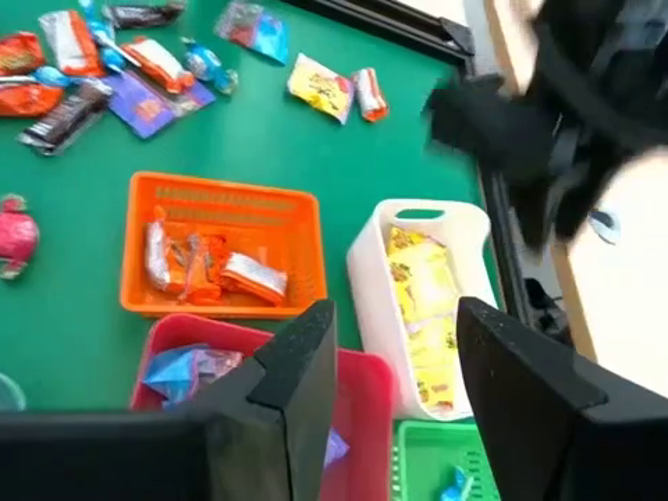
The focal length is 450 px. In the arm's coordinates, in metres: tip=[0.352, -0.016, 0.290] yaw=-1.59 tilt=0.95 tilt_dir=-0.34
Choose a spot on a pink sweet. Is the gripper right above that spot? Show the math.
Pink sweet: pixel (11, 235)
Where the gripper would land: (211, 449)
Error right in the image: about -0.167 m
Error up in the image: about 0.131 m
Image right, in the arm's axes = (cos(yaw), sin(yaw)) = (cos(-1.59), sin(-1.59)) = (-0.019, -1.000)
Image up, in the arm's axes = (-sin(yaw), cos(yaw)) = (1.000, -0.019)
Move = error right * image right + error up * image up = -0.167 * (-0.019, -1.000) + 0.131 * (1.000, -0.019) = (0.134, 0.165) m
New position = tip + move = (0.352, -0.016) + (0.134, 0.165) = (0.486, 0.149) m
Length of the move = sqrt(0.134^2 + 0.165^2) = 0.213 m
Lined up (within 0.02 m)? 0.213 >= 0.02, so no
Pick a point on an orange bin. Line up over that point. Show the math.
Orange bin: pixel (265, 217)
Where the gripper would land: (211, 449)
Error right in the image: about 0.014 m
Error up in the image: about 0.195 m
Image right, in the arm's axes = (cos(yaw), sin(yaw)) = (cos(-1.59), sin(-1.59)) = (-0.019, -1.000)
Image up, in the arm's axes = (-sin(yaw), cos(yaw)) = (1.000, -0.019)
Move = error right * image right + error up * image up = 0.014 * (-0.019, -1.000) + 0.195 * (1.000, -0.019) = (0.195, -0.018) m
New position = tip + move = (0.352, -0.016) + (0.195, -0.018) = (0.547, -0.034) m
Length of the move = sqrt(0.195^2 + (-0.018)^2) = 0.196 m
Lined up before the move (within 0.02 m)? 0.196 >= 0.02, so no
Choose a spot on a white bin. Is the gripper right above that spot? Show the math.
White bin: pixel (457, 228)
Where the gripper would land: (211, 449)
Error right in the image: about 0.209 m
Error up in the image: about 0.216 m
Image right, in the arm's axes = (cos(yaw), sin(yaw)) = (cos(-1.59), sin(-1.59)) = (-0.019, -1.000)
Image up, in the arm's axes = (-sin(yaw), cos(yaw)) = (1.000, -0.019)
Move = error right * image right + error up * image up = 0.209 * (-0.019, -1.000) + 0.216 * (1.000, -0.019) = (0.212, -0.213) m
New position = tip + move = (0.352, -0.016) + (0.212, -0.213) = (0.564, -0.229) m
Length of the move = sqrt(0.212^2 + (-0.213)^2) = 0.301 m
Lined up (within 0.02 m)? 0.301 >= 0.02, so no
